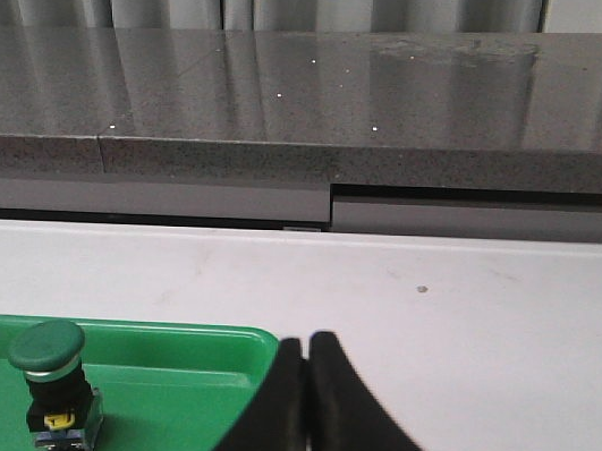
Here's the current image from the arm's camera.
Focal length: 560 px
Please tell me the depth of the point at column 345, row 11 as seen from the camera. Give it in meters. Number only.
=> 0.994
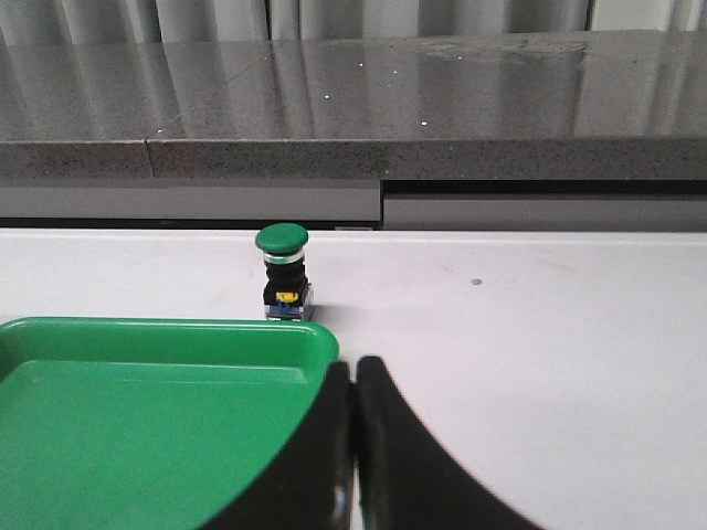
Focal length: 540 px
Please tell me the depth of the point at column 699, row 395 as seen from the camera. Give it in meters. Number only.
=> 0.344
